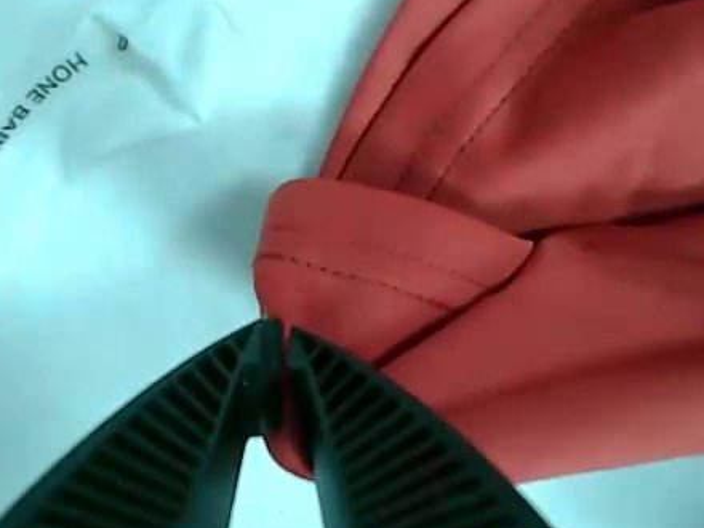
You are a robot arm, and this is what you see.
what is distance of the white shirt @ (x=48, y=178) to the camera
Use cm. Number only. 14.7
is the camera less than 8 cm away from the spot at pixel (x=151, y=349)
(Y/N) N
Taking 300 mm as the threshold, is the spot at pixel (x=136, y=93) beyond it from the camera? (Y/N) N
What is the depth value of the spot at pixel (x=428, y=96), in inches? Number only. 5.5
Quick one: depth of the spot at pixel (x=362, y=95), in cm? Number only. 14.2
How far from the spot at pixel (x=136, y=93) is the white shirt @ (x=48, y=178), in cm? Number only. 2.7
